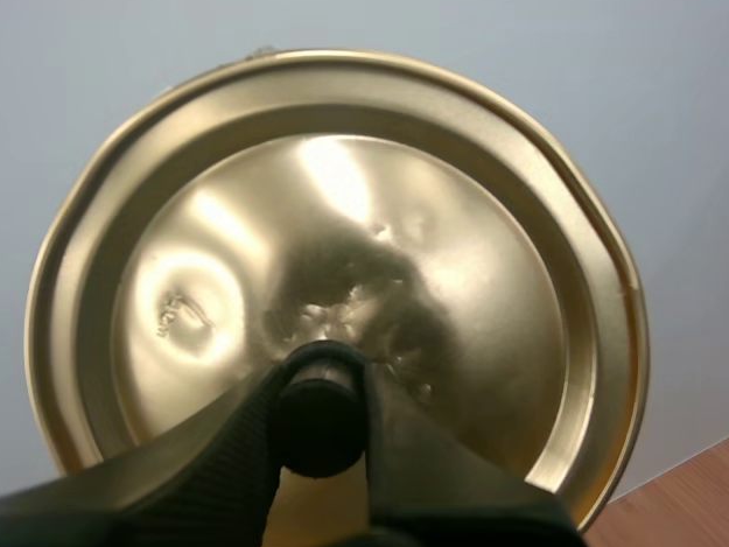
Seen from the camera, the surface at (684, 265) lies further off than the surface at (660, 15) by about 101 mm.
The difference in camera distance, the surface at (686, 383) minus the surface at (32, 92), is 219 mm.
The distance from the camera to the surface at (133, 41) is 291 mm.
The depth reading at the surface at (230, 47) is 302 mm.
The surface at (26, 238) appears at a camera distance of 322 mm.
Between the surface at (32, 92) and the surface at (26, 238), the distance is 100 mm.
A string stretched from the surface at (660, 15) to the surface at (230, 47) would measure 326 mm.
